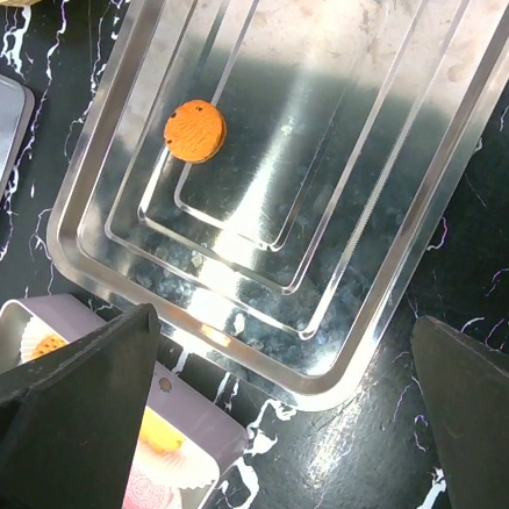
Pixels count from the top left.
Query: Lateral offset direction of the thin orange cookie @ <194, 134> relative to the TCP: left or right?
Result: left
Query: From the jaws, how far left or right is the metal tray @ <274, 252>?
Result: Approximately 0.5 centimeters left.
Query: How far forward must the end effector still travel before its fingertips draw level with the thin orange cookie @ <194, 134>?
Result: 19.1 centimeters forward.
Query: Tool tip moves 20 centimeters along its heading. Still short of the metal tray @ <274, 252> afterwards? Answer yes or no.
Result: no
